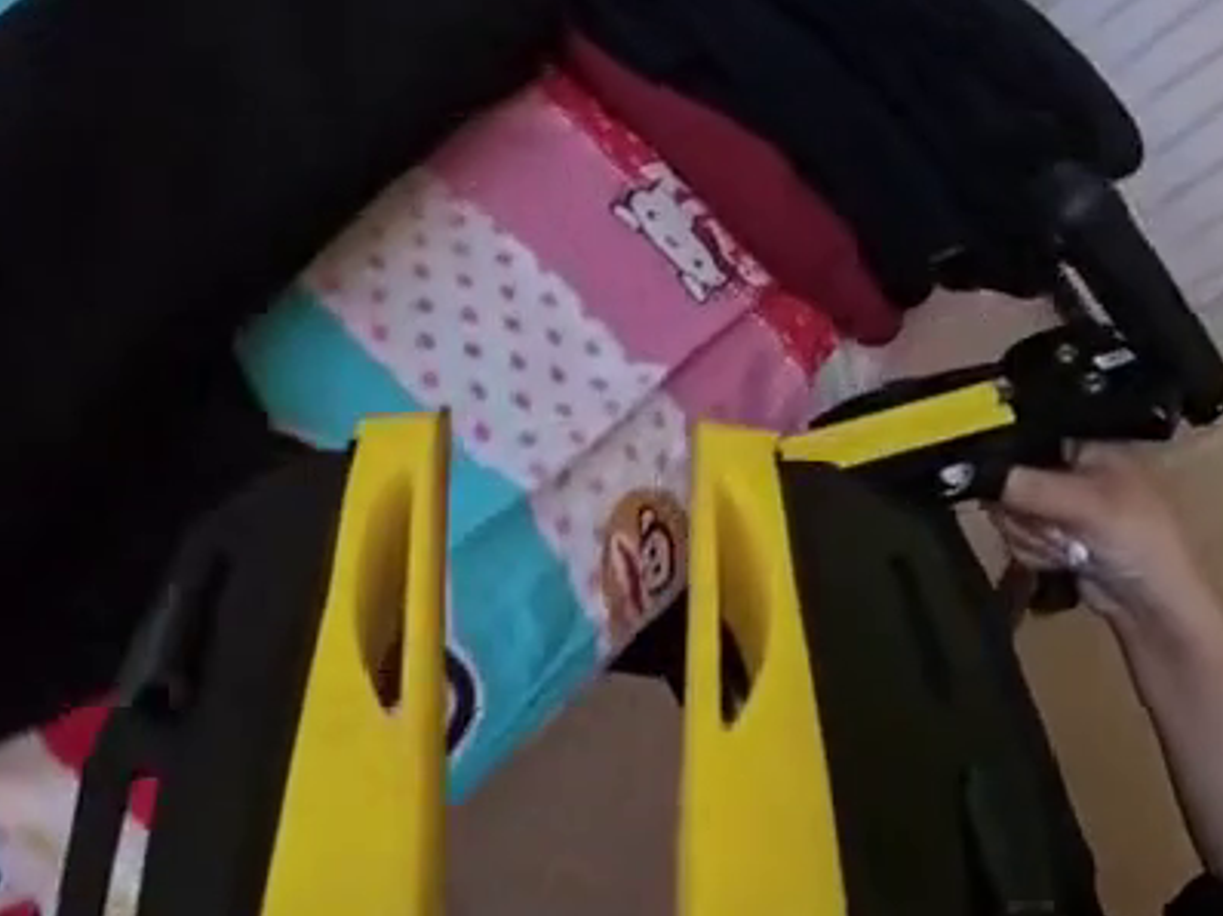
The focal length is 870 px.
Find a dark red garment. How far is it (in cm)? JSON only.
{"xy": [772, 213], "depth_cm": 57.4}
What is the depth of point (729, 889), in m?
0.07
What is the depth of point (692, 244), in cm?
54.6
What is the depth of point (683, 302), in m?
0.51
